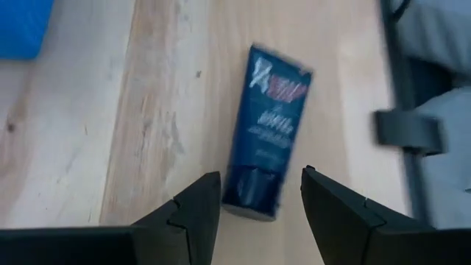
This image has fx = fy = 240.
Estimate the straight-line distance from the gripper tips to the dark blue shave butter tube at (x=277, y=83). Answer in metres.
0.06 m
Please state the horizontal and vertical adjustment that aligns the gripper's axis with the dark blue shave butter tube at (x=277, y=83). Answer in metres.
right 0.01 m and up 0.04 m
